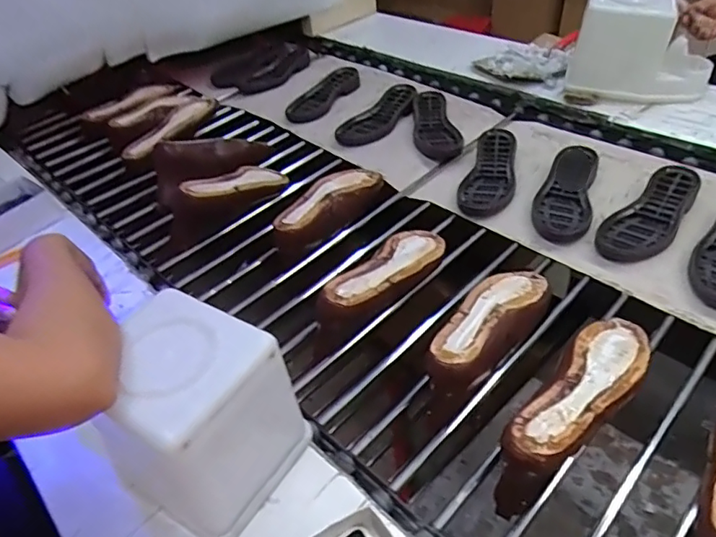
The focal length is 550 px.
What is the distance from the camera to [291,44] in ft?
5.512

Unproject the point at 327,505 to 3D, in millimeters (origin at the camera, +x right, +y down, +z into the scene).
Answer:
(-30, 229, 529)

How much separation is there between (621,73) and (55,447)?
43.10 inches

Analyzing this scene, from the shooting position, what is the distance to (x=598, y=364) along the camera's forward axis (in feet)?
1.924

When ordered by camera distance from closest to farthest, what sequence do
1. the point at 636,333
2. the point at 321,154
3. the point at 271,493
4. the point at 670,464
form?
1. the point at 271,493
2. the point at 636,333
3. the point at 670,464
4. the point at 321,154

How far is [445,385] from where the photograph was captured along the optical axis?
0.614 meters

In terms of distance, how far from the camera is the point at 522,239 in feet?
2.818

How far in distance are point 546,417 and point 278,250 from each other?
1.639 ft

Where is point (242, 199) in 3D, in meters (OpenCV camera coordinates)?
(-0.208, -0.124, 0.986)

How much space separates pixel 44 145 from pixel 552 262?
138.2cm

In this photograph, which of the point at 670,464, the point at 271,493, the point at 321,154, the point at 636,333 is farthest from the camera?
the point at 321,154

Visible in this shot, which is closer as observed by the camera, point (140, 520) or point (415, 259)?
point (140, 520)

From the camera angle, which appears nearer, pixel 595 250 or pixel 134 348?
pixel 134 348

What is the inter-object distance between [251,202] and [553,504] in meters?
0.683

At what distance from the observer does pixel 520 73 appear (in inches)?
48.22

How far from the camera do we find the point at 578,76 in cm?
110.2

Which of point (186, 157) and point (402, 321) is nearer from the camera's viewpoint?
point (402, 321)

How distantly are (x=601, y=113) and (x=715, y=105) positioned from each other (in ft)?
0.663

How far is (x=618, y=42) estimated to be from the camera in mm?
1007

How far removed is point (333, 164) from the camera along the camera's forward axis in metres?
1.099

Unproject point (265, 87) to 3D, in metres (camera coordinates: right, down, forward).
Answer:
(-0.258, -0.507, 1.533)

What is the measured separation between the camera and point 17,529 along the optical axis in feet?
2.238

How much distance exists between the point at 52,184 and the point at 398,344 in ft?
3.125
